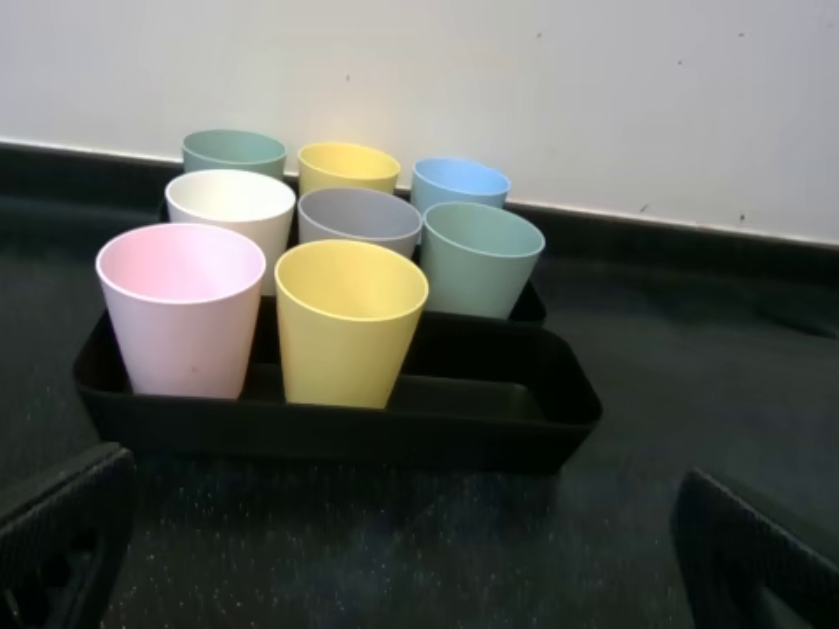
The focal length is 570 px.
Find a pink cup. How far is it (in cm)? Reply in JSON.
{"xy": [180, 269], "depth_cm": 29.2}
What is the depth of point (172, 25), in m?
0.415
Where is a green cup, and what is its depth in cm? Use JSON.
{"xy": [483, 233], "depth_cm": 37.8}
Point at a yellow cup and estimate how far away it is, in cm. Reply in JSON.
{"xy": [350, 294], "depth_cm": 30.4}
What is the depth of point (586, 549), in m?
0.267
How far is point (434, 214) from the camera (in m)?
0.362
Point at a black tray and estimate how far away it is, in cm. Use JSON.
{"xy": [499, 369], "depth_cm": 35.2}
